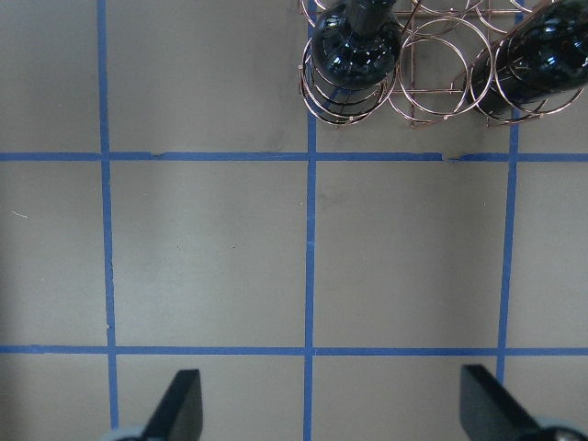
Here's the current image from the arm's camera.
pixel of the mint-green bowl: Not in the image
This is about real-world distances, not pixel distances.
direct distance the spot at pixel (500,167)–the spot at pixel (492,120): 2 inches
basket position in the image: (432,82)
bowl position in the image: Not visible
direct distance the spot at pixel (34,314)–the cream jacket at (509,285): Cream jacket not found
3D dist the spot at pixel (350,257) to the spot at pixel (516,261): 8 inches
